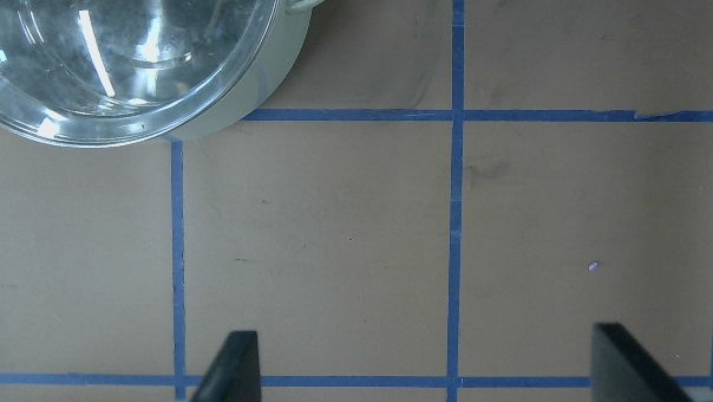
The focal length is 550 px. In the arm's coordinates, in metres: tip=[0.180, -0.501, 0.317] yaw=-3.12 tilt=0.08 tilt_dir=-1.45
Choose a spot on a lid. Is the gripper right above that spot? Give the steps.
Lid: pixel (116, 64)
Where the gripper would land: (398, 196)
Error right in the image ≈ -0.210 m
Error up in the image ≈ 0.112 m
Image right, in the arm's axes = (cos(yaw), sin(yaw)) = (cos(-3.12), sin(-3.12)) = (-1.000, -0.022)
Image up, in the arm's axes = (-sin(yaw), cos(yaw)) = (0.022, -1.000)
Move = error right × image right + error up × image up = -0.210 × (-1.000, -0.022) + 0.112 × (0.022, -1.000) = (0.212, -0.107) m
Target = tip + move = (0.180, -0.501) + (0.212, -0.107) = (0.392, -0.608) m
Length of the move = √(0.212² + (-0.107)²) = 0.237 m
Lined up (within 0.02 m)? 0.237 ≥ 0.02, so no
